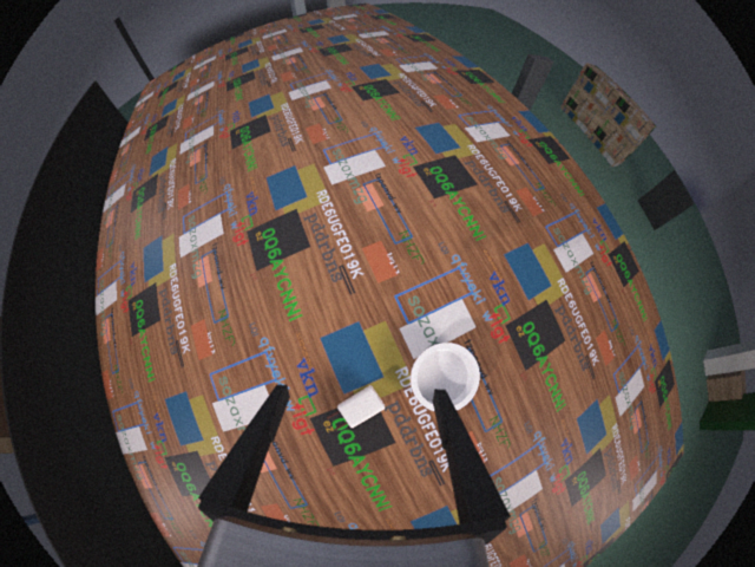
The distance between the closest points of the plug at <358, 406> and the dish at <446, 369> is 2.8 centimetres.
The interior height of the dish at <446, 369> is 1.5 centimetres.
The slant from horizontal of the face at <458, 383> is 1°.
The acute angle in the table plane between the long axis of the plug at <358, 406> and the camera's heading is 56°.
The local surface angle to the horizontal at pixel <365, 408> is 0°.
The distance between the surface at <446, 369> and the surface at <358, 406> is 8.9 centimetres.
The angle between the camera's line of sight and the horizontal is 73°.
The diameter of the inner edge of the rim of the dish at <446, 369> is 5.3 centimetres.
